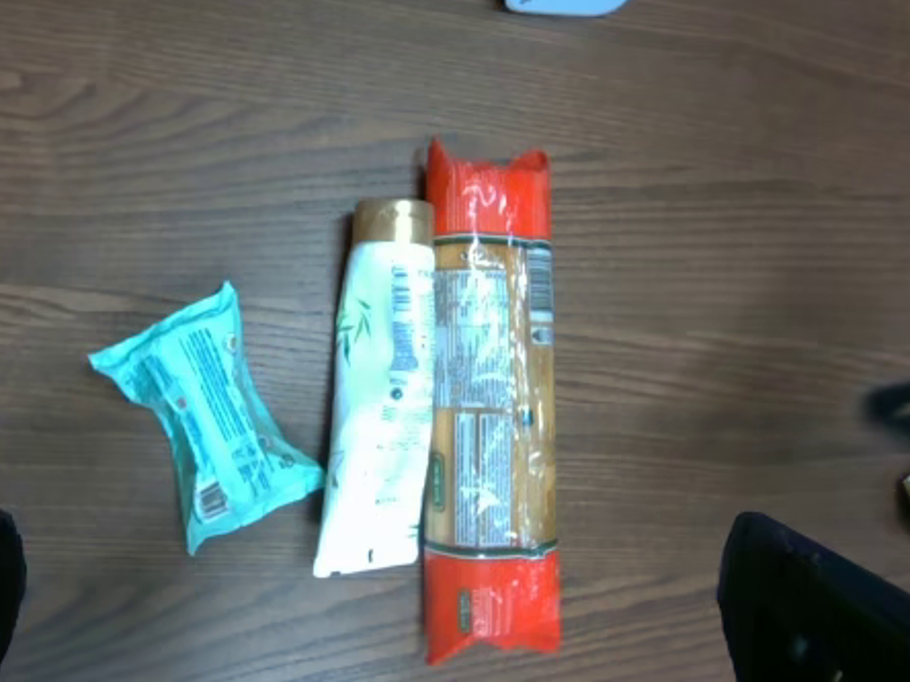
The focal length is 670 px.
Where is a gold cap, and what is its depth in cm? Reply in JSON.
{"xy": [392, 220], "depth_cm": 37.4}
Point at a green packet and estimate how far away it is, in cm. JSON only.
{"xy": [179, 367], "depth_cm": 35.1}
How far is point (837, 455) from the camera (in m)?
0.476
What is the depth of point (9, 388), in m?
0.362
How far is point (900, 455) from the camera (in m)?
0.488
